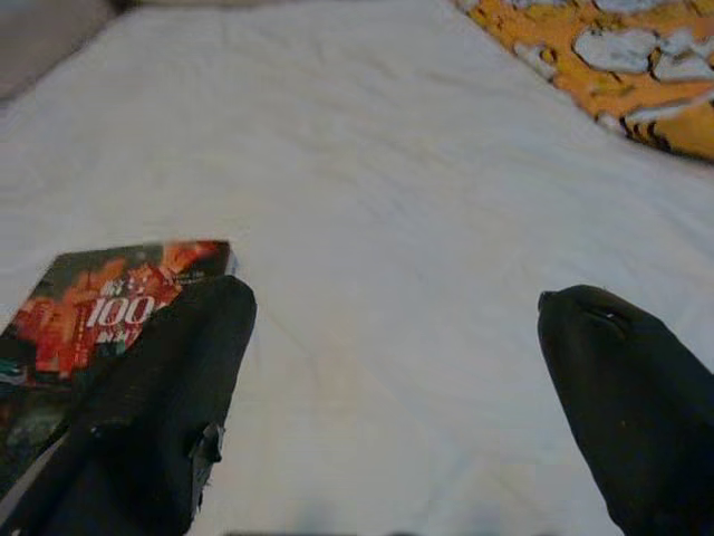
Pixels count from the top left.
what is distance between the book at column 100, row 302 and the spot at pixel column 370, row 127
approximately 35.4 cm
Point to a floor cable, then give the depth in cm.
no floor cable visible
